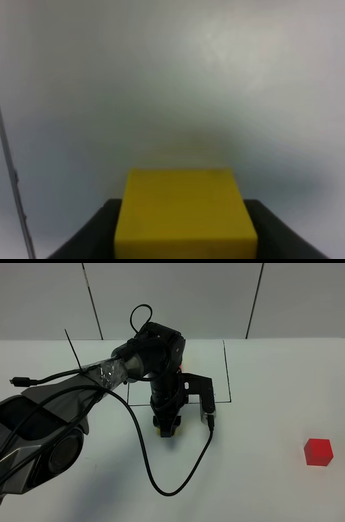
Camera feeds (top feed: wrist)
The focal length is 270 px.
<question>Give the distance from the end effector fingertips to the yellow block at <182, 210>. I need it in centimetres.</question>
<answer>2.3</answer>
